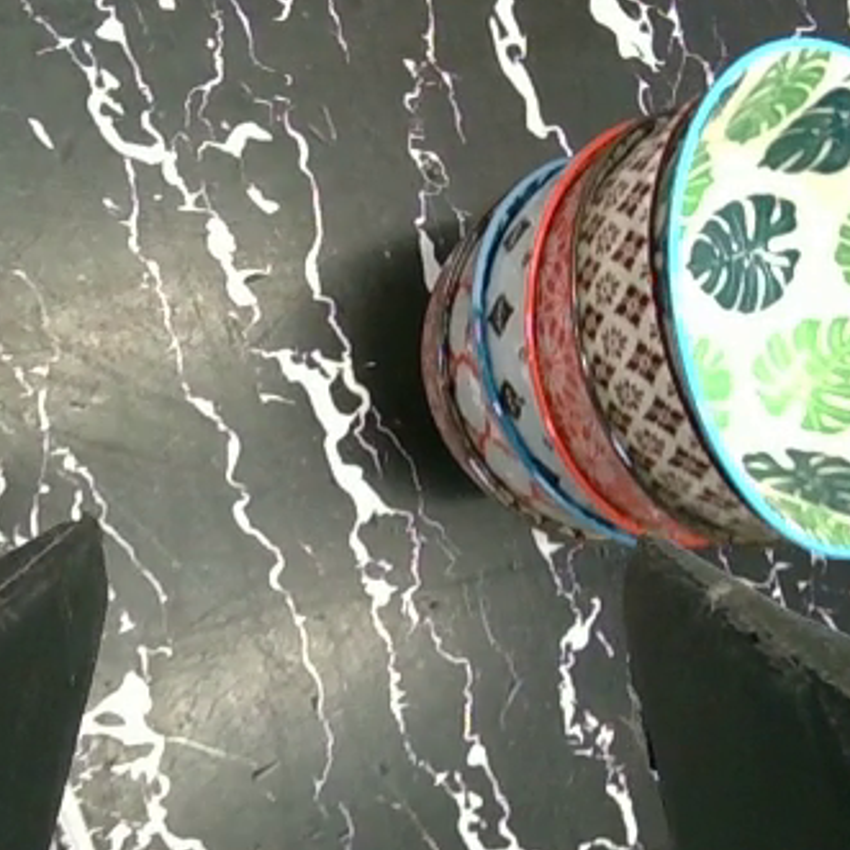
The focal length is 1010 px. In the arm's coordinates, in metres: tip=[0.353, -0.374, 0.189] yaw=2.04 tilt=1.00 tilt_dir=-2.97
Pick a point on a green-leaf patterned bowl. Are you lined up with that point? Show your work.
Green-leaf patterned bowl: pixel (820, 263)
Spot straight below the gripper: (134, 514)
Gap right in the picture ≈ 0.171 m
Gap up in the picture ≈ 0.072 m
Picture right, in the arm's axes = (cos(yaw), sin(yaw)) = (cos(2.04), sin(2.04)) = (-0.452, 0.892)
Picture up, in the arm's axes = (-sin(yaw), cos(yaw)) = (-0.892, -0.452)
Move = gap right * picture right + gap up * picture up = 0.171 * (-0.452, 0.892) + 0.072 * (-0.892, -0.452) = (-0.142, 0.120) m
Goal = tip + move = (0.353, -0.374) + (-0.142, 0.120) = (0.211, -0.254) m
Length of the move = sqrt((-0.142)^2 + 0.120^2) = 0.186 m
Lined up (within 0.02 m)? 0.186 >= 0.02, so no
